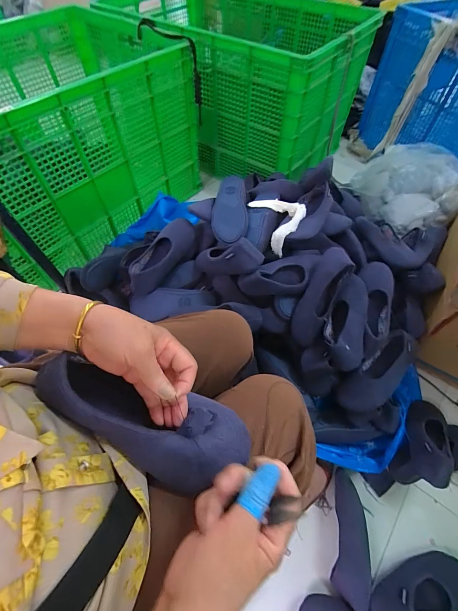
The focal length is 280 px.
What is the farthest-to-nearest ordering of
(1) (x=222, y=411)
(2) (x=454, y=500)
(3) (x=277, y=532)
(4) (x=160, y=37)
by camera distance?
(4) (x=160, y=37) → (2) (x=454, y=500) → (1) (x=222, y=411) → (3) (x=277, y=532)

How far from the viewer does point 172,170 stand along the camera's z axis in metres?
1.189

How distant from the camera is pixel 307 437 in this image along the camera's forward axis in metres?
0.382

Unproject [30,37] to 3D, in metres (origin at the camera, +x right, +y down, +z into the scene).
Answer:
(-0.774, -1.045, 1.108)

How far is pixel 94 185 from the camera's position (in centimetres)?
94.8

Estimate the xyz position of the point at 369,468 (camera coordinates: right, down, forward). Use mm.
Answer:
(333, 387, 665)

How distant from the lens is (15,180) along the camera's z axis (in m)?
0.764

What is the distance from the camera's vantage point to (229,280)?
2.592 ft

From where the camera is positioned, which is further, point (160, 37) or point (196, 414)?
point (160, 37)

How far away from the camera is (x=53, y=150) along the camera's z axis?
79.8 cm

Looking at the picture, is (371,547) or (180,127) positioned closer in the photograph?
(371,547)

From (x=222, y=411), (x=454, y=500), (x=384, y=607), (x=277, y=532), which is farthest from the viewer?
(x=454, y=500)

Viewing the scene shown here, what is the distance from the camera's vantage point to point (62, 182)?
86.2cm

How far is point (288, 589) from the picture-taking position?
0.616 metres

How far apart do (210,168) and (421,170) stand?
92.3 centimetres

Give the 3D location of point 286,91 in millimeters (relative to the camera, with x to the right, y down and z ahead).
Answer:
(198, -733, 974)

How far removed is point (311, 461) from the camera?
1.280ft

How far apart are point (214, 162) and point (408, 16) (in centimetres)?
102.3

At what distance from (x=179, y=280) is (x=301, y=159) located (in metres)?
0.828

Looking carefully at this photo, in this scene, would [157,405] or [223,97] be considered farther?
[223,97]

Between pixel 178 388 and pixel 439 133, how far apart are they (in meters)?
1.774

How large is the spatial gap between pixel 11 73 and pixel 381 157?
1.570 metres

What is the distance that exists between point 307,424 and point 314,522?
469 millimetres
